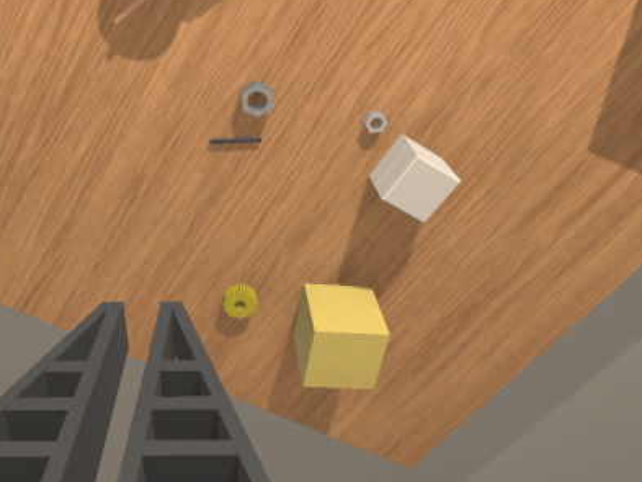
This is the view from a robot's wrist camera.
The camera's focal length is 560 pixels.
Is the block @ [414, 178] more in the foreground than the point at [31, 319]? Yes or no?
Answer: yes
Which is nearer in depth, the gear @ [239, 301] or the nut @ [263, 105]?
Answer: the nut
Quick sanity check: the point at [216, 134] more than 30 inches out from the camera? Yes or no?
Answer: no
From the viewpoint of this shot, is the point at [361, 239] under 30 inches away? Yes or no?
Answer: yes
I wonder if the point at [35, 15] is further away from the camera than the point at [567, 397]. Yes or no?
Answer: no
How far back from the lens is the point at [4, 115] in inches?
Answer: about 13.3 inches
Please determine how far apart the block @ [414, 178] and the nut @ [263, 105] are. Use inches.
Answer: about 4.3 inches
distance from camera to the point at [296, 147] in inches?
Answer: about 15.2 inches
